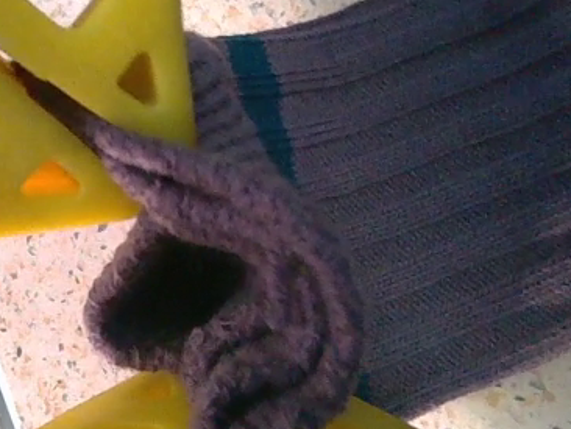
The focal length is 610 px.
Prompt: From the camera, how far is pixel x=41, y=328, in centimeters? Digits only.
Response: 19.2

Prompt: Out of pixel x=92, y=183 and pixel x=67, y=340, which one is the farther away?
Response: pixel x=67, y=340

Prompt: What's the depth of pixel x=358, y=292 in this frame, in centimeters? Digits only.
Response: 6.6

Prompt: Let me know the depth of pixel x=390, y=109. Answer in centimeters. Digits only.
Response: 13.9

